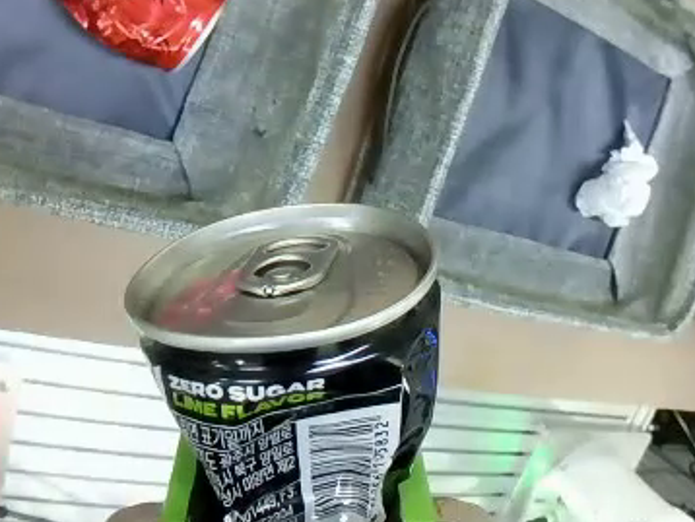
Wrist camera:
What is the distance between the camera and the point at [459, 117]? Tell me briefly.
Roughly 38.1 cm from the viewpoint.
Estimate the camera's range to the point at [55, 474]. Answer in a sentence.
I'd say 59.1 cm.
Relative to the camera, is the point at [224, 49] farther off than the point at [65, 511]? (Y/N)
N.
